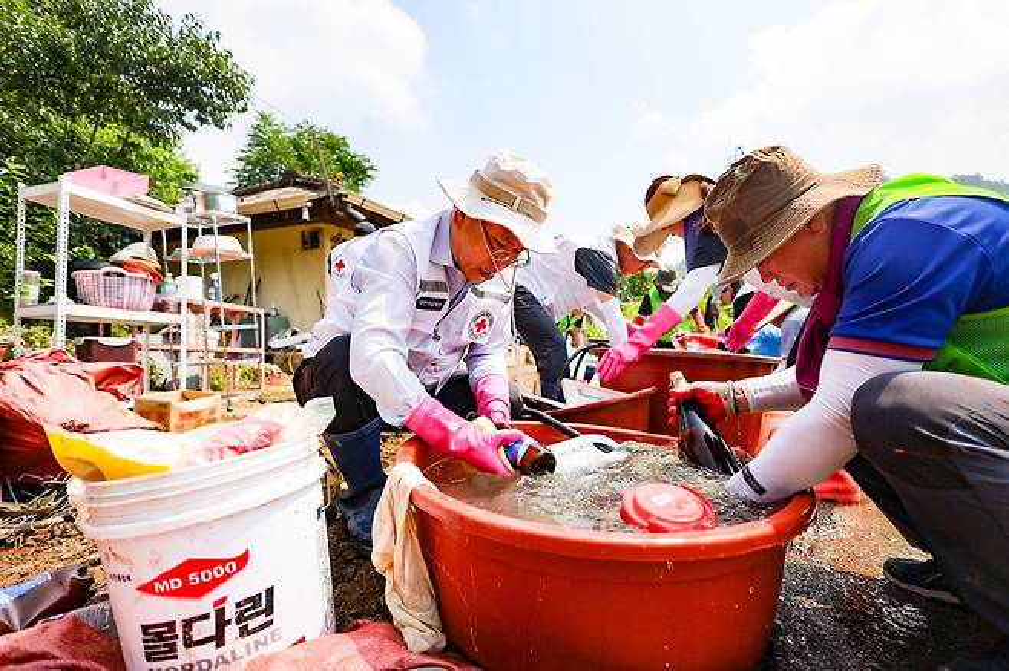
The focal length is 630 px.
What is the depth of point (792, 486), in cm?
112.6
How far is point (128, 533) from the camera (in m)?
0.912
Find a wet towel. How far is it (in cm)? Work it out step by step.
Pixel: (405, 562)
Endpoints: (393, 468), (419, 651)
Span in the image = √((419 − 393)² + (651 − 468)²) = 185 px
True span ≈ 33.8 cm
Distance from the camera = focal length × true span / span in the image = 630 × 33.8 / 185 = 115.1 cm
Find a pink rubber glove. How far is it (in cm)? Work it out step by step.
Pixel: (460, 437)
Endpoints: (410, 414), (511, 472)
Span in the image = √((511 − 410)² + (472 − 414)²) = 116 px
True span ≈ 24.4 cm
Distance from the camera = focal length × true span / span in the image = 630 × 24.4 / 116 = 132.5 cm
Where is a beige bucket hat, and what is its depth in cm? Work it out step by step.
Pixel: (773, 202)
Endpoints: (715, 232), (874, 164)
Span in the image = √((874 − 715)² + (232 − 164)²) = 173 px
True span ≈ 32.8 cm
Distance from the camera = focal length × true span / span in the image = 630 × 32.8 / 173 = 119.4 cm
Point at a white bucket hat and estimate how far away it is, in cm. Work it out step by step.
Pixel: (506, 198)
Endpoints: (439, 180), (555, 247)
Span in the image = √((555 − 439)² + (247 − 180)²) = 134 px
True span ≈ 32.0 cm
Distance from the camera = focal length × true span / span in the image = 630 × 32.0 / 134 = 150.4 cm
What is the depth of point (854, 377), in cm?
104.6
